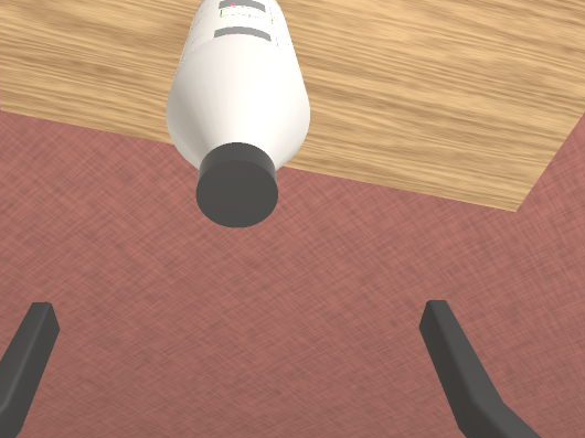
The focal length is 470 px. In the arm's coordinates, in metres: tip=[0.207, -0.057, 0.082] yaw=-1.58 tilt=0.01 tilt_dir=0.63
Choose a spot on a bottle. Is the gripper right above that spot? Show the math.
Bottle: pixel (237, 104)
Where the gripper would land: (239, 205)
Error right in the picture ≈ 0.000 m
Error up in the picture ≈ 0.024 m
Picture right, in the arm's axes = (cos(yaw), sin(yaw)) = (cos(-1.58), sin(-1.58)) = (-0.009, -1.000)
Picture up, in the arm's axes = (-sin(yaw), cos(yaw)) = (1.000, -0.009)
Move = error right · picture right + error up · picture up = 0.000 · (-0.009, -1.000) + 0.024 · (1.000, -0.009) = (0.024, 0.000) m
Goal = tip + move = (0.207, -0.057) + (0.024, 0.000) = (0.231, -0.057) m
Length of the move = √(0.024² + 0.000²) = 0.024 m
Lined up (within 0.02 m)? 0.024 ≥ 0.02, so no
